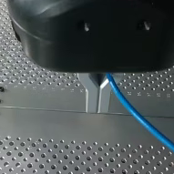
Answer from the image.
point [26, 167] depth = 46cm
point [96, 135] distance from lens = 51cm
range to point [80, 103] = 56cm
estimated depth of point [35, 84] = 58cm
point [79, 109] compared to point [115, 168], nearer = Point [115, 168]
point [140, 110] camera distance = 55cm
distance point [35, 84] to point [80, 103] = 11cm
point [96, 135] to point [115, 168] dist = 7cm
